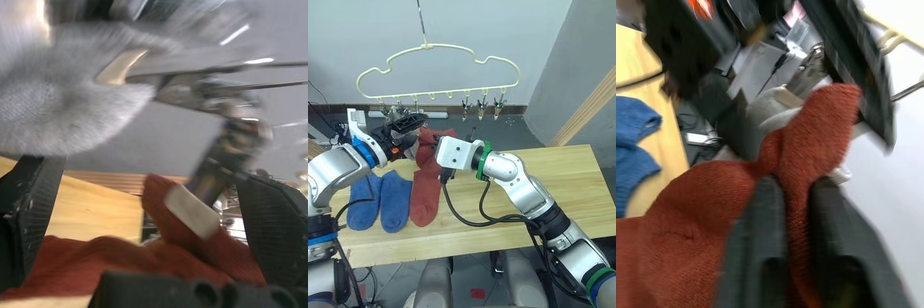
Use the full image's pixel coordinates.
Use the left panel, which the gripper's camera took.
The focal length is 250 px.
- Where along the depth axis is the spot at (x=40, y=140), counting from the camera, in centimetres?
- Maybe 7.0 cm.
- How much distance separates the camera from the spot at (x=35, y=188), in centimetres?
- Around 6.8 cm.
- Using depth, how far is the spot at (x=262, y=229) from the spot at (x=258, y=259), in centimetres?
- About 1.1 cm apart.
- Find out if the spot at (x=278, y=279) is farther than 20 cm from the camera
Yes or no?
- no
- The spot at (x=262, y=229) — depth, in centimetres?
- That's 9.2 cm.
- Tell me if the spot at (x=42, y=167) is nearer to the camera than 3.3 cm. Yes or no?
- no
